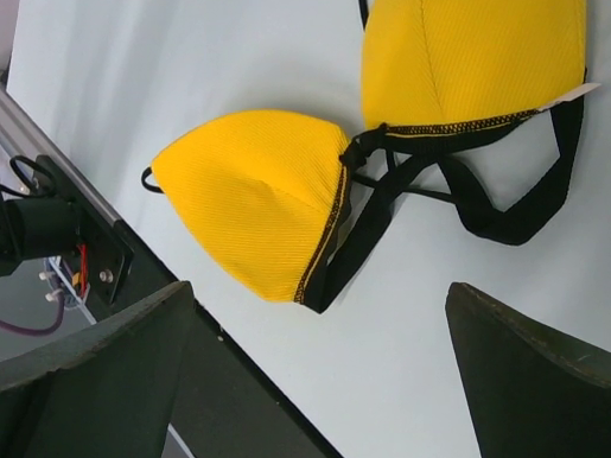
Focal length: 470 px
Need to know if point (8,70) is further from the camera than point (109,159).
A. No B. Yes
B
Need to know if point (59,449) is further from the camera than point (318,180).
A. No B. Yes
A
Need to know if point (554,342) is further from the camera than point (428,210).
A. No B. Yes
A
